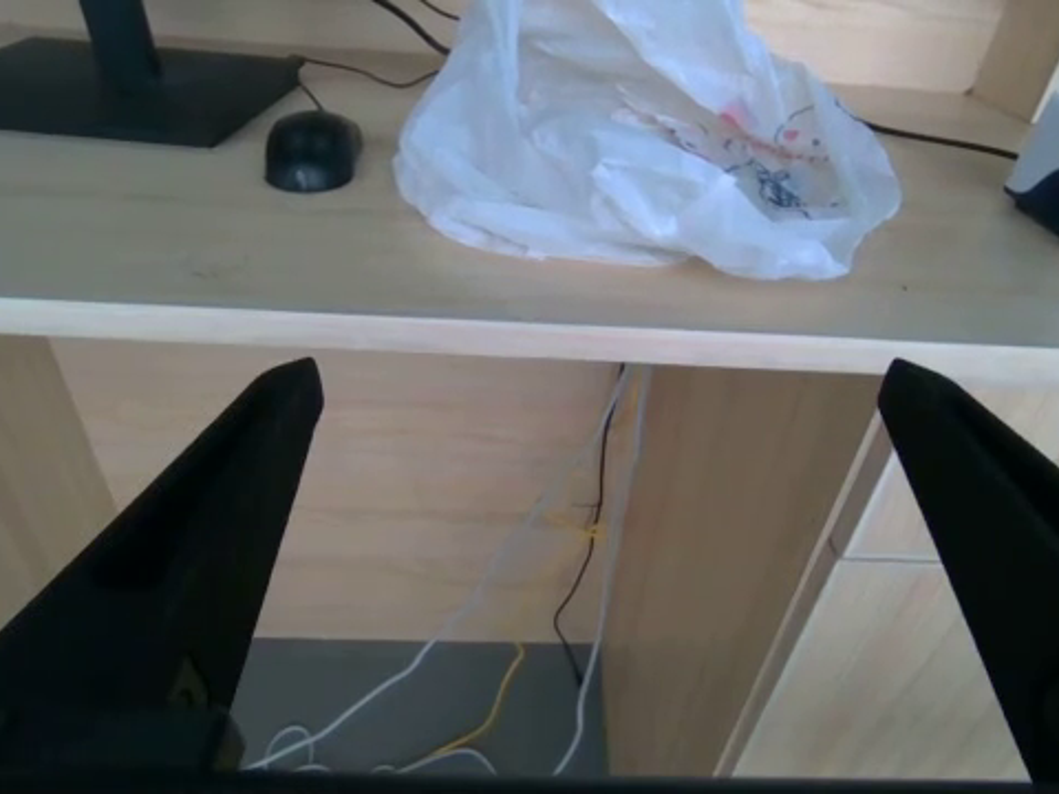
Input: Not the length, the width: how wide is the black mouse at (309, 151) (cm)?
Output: ~5.3cm
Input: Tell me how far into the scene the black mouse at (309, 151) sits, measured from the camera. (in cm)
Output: ~41.4cm
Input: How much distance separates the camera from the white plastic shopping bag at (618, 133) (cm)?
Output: ~30.4cm
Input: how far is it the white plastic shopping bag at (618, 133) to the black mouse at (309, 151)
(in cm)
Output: ~20.2cm
